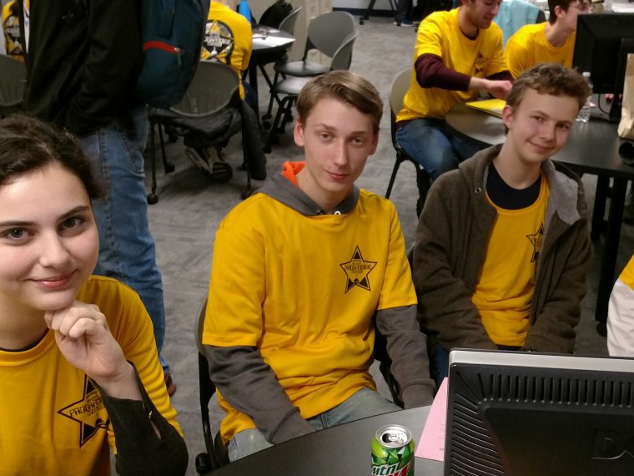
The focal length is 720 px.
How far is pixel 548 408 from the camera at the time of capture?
2.23ft

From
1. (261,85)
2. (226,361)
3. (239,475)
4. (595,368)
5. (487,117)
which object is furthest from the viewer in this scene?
(261,85)

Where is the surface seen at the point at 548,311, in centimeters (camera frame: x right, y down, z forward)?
(58, 18, 177)

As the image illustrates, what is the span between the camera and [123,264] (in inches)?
87.2

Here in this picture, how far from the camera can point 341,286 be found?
1547 mm

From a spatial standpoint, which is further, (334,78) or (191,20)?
(191,20)

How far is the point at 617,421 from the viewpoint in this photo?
67cm

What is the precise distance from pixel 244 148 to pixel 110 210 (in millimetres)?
2085

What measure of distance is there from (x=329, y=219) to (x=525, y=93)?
0.70 meters

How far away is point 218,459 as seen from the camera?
60.0 inches

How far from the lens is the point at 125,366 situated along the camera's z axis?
43.2 inches

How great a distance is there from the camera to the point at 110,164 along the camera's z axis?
2.10m

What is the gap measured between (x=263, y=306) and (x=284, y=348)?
0.35 feet

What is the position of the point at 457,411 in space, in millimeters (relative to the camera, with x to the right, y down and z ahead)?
(141, 173, 718)

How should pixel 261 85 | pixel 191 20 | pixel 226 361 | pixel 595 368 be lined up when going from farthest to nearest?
pixel 261 85, pixel 191 20, pixel 226 361, pixel 595 368

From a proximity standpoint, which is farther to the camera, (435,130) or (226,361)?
(435,130)

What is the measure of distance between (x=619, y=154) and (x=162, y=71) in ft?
5.10

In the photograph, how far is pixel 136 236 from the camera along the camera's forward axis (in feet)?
7.24

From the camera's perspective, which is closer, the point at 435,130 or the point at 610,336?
the point at 610,336

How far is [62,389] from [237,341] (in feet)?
1.27

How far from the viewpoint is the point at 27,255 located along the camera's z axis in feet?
3.39

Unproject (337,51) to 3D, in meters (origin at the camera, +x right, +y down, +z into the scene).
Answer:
(0.12, -1.06, 4.06)

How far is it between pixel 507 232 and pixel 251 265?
0.71m
